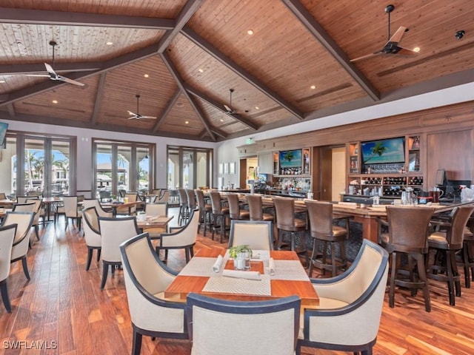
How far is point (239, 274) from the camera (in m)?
1.775
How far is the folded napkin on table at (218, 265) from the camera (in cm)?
191.0
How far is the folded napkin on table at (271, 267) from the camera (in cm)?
194.4
